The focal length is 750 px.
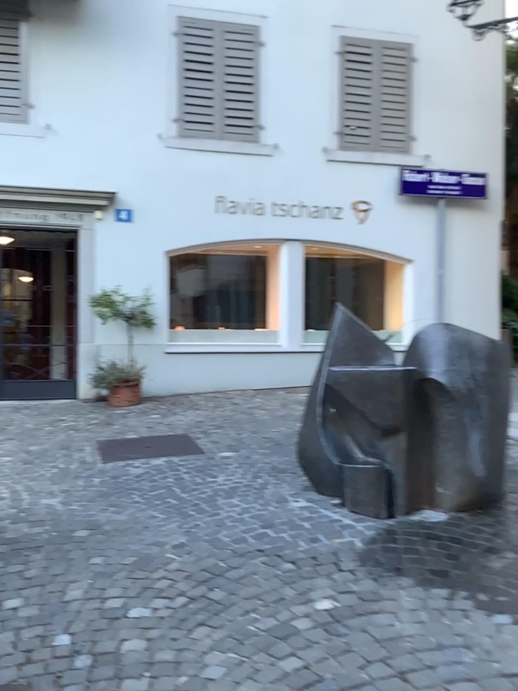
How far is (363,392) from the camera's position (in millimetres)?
4260

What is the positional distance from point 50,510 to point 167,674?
220 cm

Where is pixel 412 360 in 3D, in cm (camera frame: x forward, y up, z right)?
(429, -9, 88)

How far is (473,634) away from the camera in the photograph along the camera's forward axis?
285cm

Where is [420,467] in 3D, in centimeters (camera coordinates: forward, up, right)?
(425, -69, 91)

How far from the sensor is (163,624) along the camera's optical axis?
3066 mm

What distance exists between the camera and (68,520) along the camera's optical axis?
4.45m

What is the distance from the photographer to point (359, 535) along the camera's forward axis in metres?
3.91

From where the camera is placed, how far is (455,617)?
3.00 meters

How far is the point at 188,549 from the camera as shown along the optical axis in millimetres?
3879

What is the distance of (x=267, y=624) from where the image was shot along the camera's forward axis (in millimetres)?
2998

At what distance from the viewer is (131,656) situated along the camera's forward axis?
2.82 meters

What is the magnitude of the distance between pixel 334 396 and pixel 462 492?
0.90m

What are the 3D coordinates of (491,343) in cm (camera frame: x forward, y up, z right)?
(437, 1, 135)
